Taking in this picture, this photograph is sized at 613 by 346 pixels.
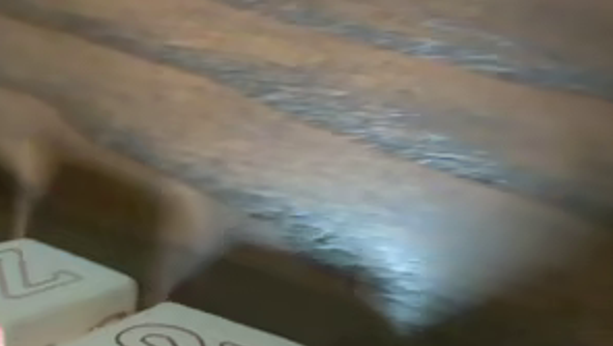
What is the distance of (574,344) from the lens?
0.086 m

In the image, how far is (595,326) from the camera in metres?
0.085

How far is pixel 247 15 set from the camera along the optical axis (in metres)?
0.103

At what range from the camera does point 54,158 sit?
123 millimetres

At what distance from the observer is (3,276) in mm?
107

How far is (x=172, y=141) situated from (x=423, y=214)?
4.3cm

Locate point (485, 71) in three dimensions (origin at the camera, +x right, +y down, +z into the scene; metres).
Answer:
(0.023, -0.013, 0.088)

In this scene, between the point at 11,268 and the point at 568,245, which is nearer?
the point at 568,245

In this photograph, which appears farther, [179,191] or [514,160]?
[179,191]

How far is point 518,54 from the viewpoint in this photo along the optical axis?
0.087 meters

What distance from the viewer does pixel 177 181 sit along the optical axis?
11.1cm

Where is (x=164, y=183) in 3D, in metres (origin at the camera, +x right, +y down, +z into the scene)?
(-0.024, 0.002, 0.112)

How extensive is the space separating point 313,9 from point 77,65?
0.046 metres

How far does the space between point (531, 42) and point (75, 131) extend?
0.078 m

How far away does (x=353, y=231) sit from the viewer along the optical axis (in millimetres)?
98

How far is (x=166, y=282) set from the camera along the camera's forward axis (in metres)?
0.114

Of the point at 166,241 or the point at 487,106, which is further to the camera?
the point at 166,241

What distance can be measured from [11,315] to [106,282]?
2.0cm

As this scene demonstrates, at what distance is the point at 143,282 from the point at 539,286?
0.066 metres

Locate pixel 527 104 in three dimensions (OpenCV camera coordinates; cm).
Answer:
(2.8, -0.8, 8.6)

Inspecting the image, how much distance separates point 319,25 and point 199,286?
46mm
